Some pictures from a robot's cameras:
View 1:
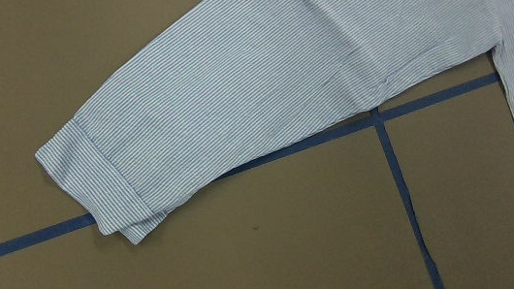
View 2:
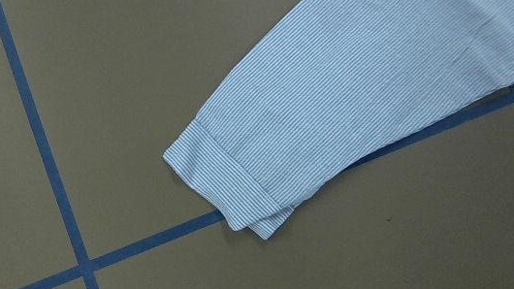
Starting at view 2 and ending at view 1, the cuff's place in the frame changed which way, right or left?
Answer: left
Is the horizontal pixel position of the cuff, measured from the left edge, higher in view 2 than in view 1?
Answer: yes
